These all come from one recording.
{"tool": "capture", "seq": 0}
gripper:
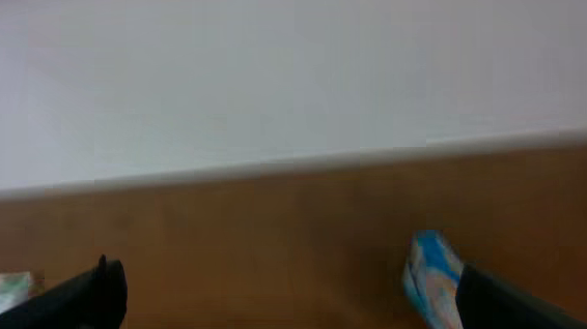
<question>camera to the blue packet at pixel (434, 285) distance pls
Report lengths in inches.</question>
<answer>14.5 inches.</answer>
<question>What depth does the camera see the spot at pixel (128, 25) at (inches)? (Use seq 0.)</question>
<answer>Estimated at 18.6 inches.</answer>
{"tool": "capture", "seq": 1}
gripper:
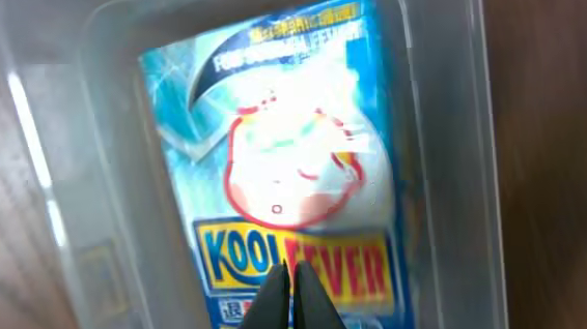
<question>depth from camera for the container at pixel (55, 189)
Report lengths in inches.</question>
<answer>Close to 6.9 inches.</answer>
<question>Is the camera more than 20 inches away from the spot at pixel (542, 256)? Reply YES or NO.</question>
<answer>NO.</answer>
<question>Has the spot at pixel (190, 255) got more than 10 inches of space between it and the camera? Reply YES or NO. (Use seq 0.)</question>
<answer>YES.</answer>
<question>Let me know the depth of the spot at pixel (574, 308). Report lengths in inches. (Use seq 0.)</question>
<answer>Close to 15.1 inches.</answer>
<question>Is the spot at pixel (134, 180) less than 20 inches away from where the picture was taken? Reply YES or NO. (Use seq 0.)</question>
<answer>NO.</answer>
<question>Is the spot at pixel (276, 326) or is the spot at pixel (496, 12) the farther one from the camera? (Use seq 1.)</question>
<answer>Farther: the spot at pixel (496, 12)</answer>
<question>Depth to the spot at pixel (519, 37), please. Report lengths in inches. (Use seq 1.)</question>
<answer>Its depth is about 8.6 inches.</answer>
